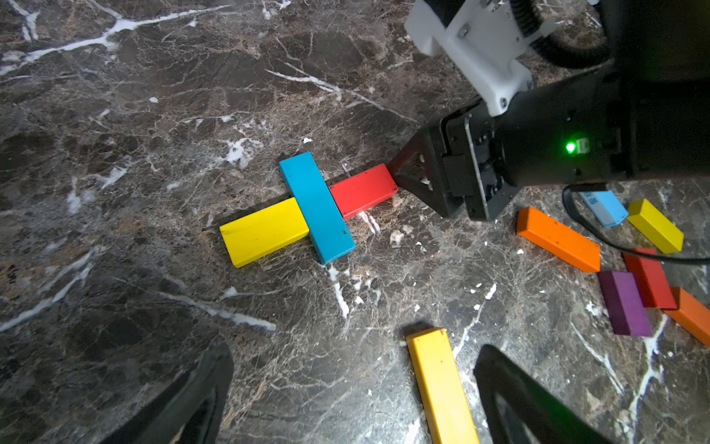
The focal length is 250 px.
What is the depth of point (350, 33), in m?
0.302
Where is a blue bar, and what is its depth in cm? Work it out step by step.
Location: (331, 238)
Edges: (293, 157), (340, 257)
Apparent size = sqrt((340 - 293)^2 + (257 - 157)^2) = 110 px
Actual size ≈ 9.0 cm
Distance from the camera = focal length * actual size / apparent size = 250 * 9.0 / 110 = 20.5 cm
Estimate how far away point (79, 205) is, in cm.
18.0
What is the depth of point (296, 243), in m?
0.208
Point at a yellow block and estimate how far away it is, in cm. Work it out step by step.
Location: (452, 429)
Edges: (421, 396), (461, 384)
Apparent size = sqrt((461 - 421)^2 + (396 - 384)^2) = 42 px
Actual size ≈ 3.2 cm
Distance from the camera = focal length * actual size / apparent size = 250 * 3.2 / 42 = 19.0 cm
